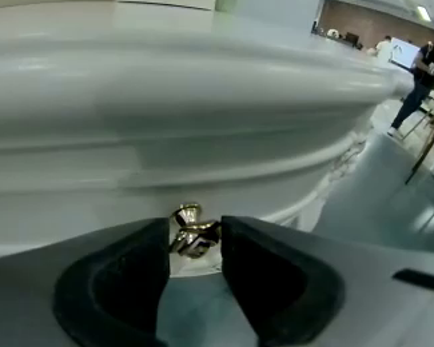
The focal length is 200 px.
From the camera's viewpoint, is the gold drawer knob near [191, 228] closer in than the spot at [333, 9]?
Yep.

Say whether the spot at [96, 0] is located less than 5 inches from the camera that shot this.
Nope.

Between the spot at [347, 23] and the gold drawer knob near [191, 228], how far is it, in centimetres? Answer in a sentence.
From the gold drawer knob near [191, 228] to the spot at [347, 23] it is 686.1 centimetres.

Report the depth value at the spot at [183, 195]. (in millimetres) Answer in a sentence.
Relative to the camera, the spot at [183, 195] sits at a depth of 108 millimetres.

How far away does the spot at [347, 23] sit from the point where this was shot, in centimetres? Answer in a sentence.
The distance between the lens and the spot at [347, 23] is 414.0 centimetres.

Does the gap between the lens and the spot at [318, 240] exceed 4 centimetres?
Yep.

